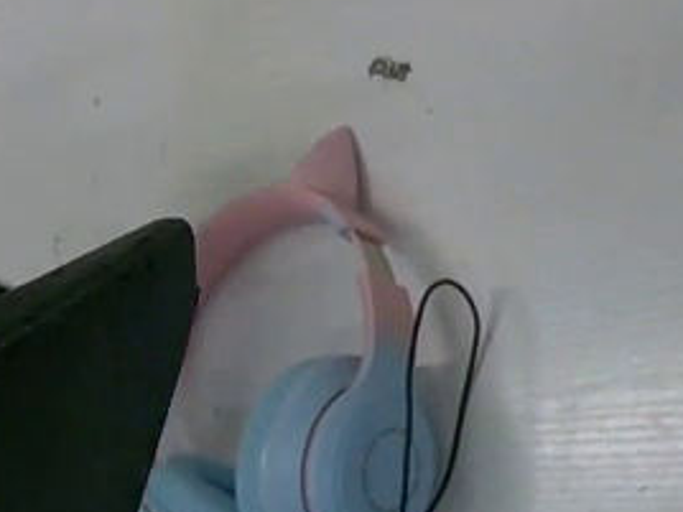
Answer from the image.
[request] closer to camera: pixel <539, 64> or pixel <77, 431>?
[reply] pixel <77, 431>
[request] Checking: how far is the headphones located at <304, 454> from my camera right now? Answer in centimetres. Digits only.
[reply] 41.1
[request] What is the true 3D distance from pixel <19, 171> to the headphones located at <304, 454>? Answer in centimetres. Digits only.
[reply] 40.3
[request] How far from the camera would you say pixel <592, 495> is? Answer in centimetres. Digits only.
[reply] 40.0
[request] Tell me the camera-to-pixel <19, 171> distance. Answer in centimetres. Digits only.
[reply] 73.1
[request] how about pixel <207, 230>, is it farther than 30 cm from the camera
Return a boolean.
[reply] true
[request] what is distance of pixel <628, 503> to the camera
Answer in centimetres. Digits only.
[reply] 38.9
